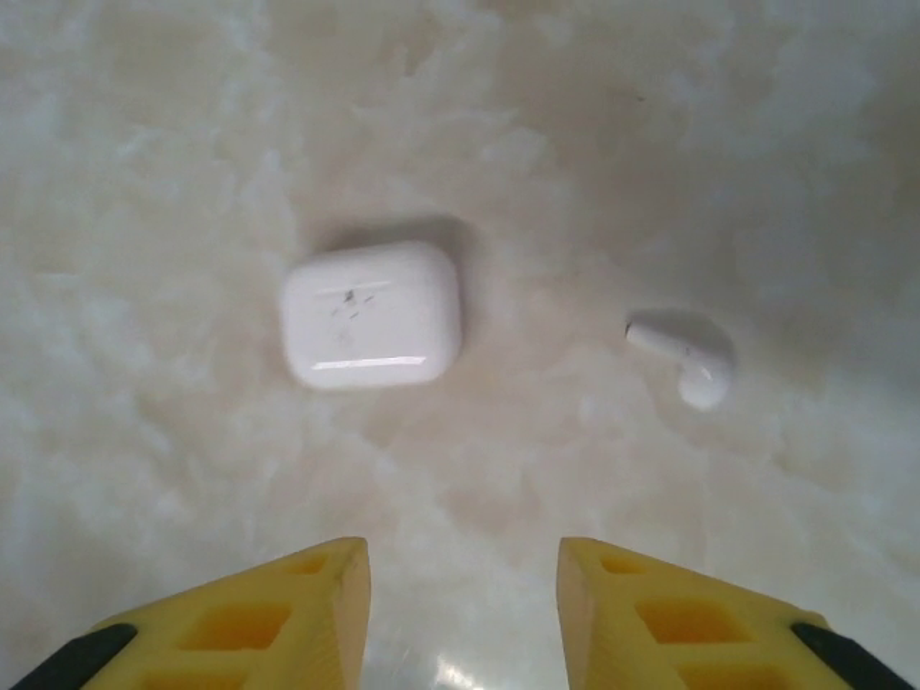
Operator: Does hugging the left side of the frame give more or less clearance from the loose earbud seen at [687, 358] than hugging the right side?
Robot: More.
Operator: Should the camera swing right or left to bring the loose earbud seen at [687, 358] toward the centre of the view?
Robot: Right.
